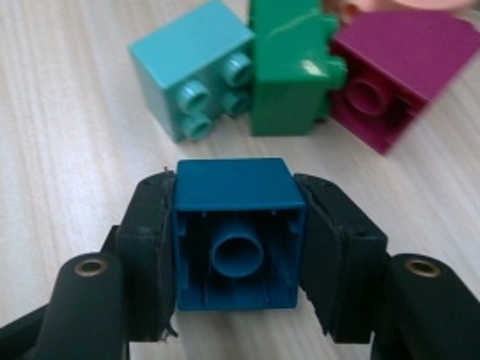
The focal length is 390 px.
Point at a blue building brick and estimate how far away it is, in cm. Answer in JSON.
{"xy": [192, 62], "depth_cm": 10.7}
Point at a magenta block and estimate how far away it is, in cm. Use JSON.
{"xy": [406, 50], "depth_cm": 10.4}
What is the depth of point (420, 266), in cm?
6.9
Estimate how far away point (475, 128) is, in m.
0.129
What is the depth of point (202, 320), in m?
0.107
